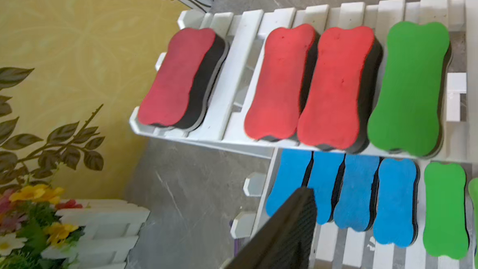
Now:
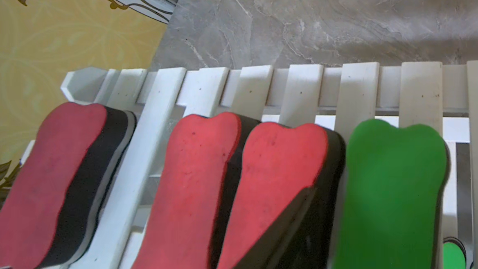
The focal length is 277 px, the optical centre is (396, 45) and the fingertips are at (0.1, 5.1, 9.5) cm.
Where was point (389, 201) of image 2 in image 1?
[413, 65]
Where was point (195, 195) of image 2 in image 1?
[287, 69]
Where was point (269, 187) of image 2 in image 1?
[337, 61]
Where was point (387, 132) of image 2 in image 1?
[412, 28]
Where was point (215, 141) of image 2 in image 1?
[298, 40]
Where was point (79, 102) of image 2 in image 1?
[195, 28]
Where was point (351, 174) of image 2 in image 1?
[388, 58]
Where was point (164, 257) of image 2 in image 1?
[270, 102]
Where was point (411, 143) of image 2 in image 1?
[427, 32]
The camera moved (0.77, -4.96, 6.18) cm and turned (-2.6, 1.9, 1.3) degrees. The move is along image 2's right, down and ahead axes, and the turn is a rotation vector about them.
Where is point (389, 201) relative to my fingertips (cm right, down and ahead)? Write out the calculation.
In image 1: (413, 65)
Lens distortion: small
Corrected for the turn = (413, 65) rotated by (2.6, -1.9, -1.3) degrees = (404, 52)
Disparity in y = 52 − 201 = -149 px
Pixels from centre = 52 − 45 = 7 px
Depth = (focal length × move down − pixels from centre × move ahead) / disparity = (277 × (-4.96) − 7 × 6.18) / (-149) = (-1373.92 − 43.26) / (-149) = -1417.18 / (-149) = 9.5 cm
Right of the camera ≈ -0.2 cm
Down from the camera ≈ 5.0 cm
Offset = (right, down, depth) − fingertips = (-0.2, 5.0, 9.5) − (0.1, 5.1, 9.5) = (-0.3, -0.1, 0.0) cm
Would the fingertips close on that exact spot? yes
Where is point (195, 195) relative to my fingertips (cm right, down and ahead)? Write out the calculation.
In image 1: (287, 69)
Lens distortion: small
Corrected for the turn = (287, 69) rotated by (2.6, -1.9, -1.3) degrees = (277, 59)
Disparity in y = 59 − 195 = -136 px
Pixels from centre = 59 − 45 = 14 px
Depth = (focal length × move down − pixels from centre × move ahead) / disparity = (277 × (-4.96) − 14 × 6.18) / (-136) = (-1373.92 − 86.52) / (-136) = -1460.44 / (-136) = 10.7 cm
Right of the camera ≈ -7.8 cm
Down from the camera ≈ 5.4 cm
Offset = (right, down, depth) − fingertips = (-7.8, 5.4, 10.7) − (0.1, 5.1, 9.5) = (-7.9, 0.3, 1.2) cm
Would the fingertips close on that exact spot? no
